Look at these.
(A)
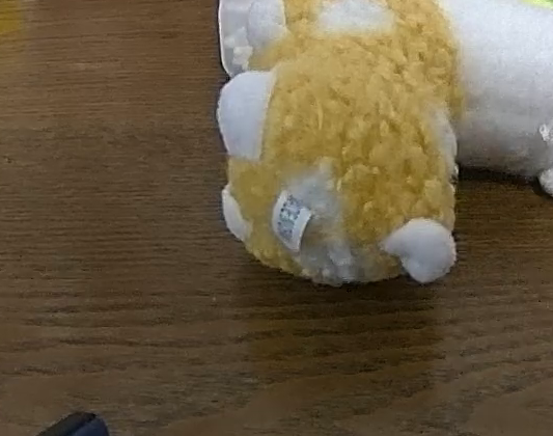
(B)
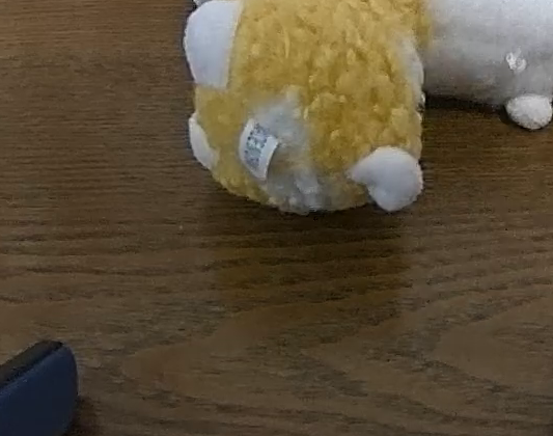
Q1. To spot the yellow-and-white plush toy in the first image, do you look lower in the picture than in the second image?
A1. yes

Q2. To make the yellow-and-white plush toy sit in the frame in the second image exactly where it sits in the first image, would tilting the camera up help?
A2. yes

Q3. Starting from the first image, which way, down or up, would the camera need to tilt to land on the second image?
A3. down

